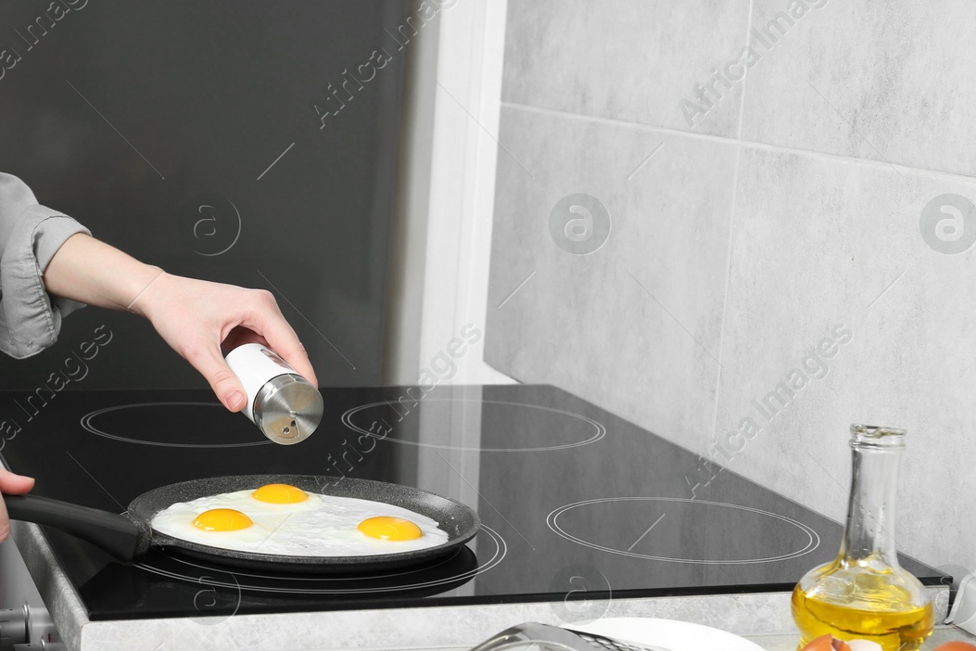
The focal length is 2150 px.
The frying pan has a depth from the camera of 152 centimeters.
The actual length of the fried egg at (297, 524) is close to 20 centimeters.
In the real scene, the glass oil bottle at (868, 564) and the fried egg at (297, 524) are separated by 40 centimeters, point to point.
